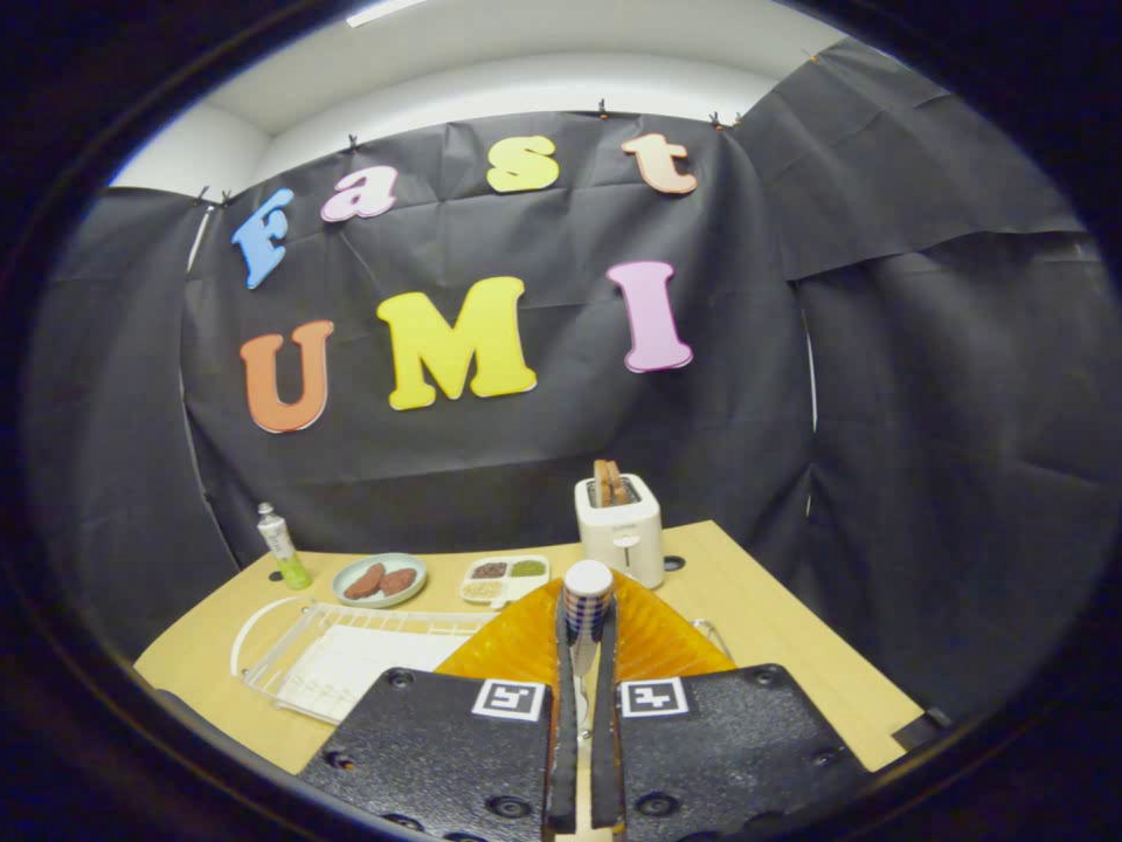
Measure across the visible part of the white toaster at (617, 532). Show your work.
Actual size ≈ 11.8 cm
Edges: (581, 537), (660, 528)
Size in the image = √((660 - 581)² + (537 - 528)²) = 80 px
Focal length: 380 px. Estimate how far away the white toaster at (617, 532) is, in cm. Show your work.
Distance from the camera = focal length · actual size / size in the image = 380 · 11.8 / 80 = 56.0 cm
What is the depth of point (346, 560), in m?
0.711
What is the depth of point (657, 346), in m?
0.850
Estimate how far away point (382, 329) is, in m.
0.748
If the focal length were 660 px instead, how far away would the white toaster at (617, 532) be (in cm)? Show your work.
Distance from the camera = focal length · actual size / size in the image = 660 · 11.8 / 80 = 97.4 cm
